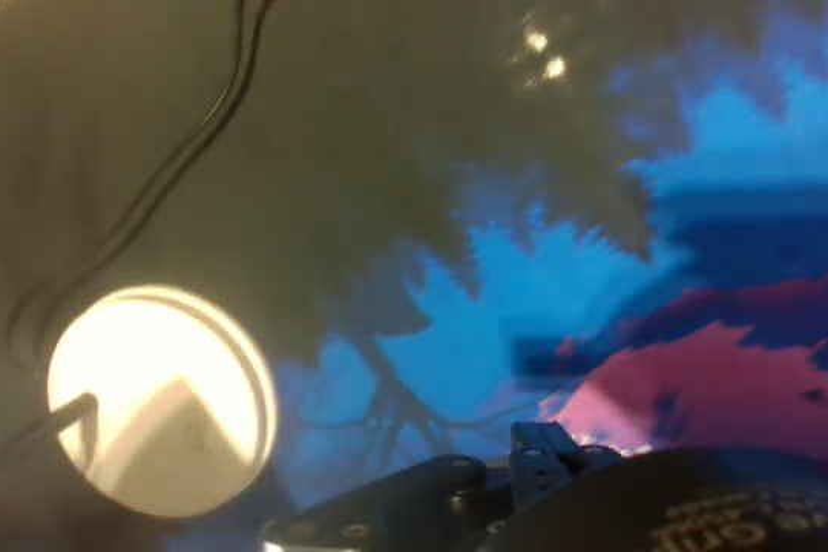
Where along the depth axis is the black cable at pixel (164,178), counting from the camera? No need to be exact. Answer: 402 mm
